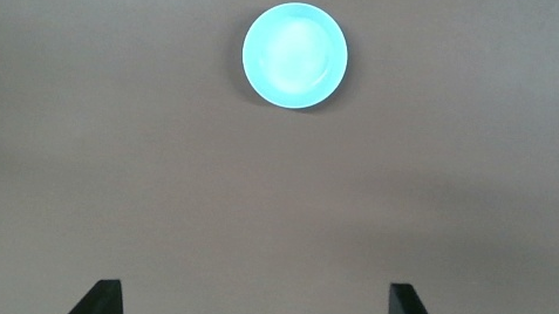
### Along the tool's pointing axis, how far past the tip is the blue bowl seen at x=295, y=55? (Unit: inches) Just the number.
16.1

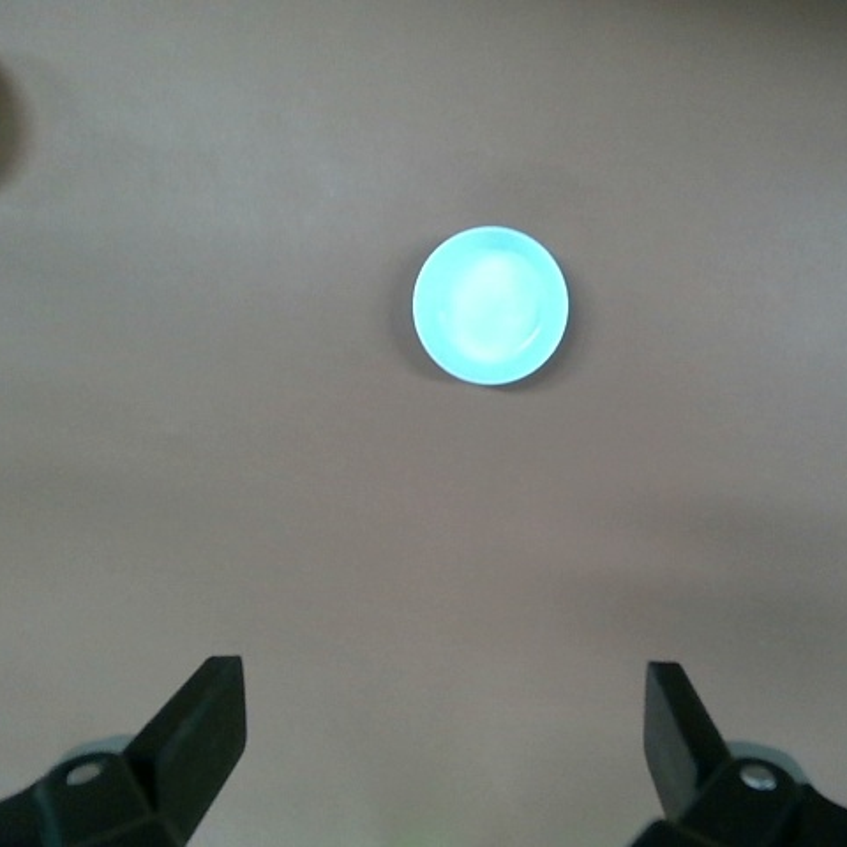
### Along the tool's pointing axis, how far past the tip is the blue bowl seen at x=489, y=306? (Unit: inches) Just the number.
16.5

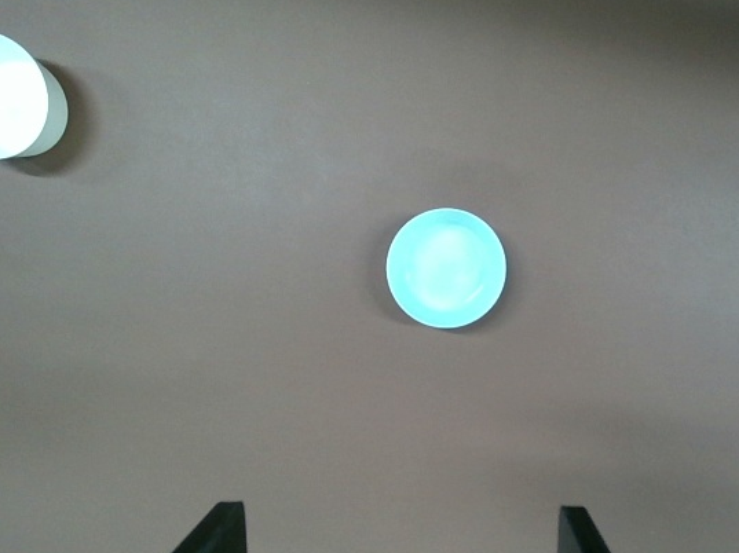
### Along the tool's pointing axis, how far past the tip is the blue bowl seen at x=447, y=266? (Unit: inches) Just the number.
16.5

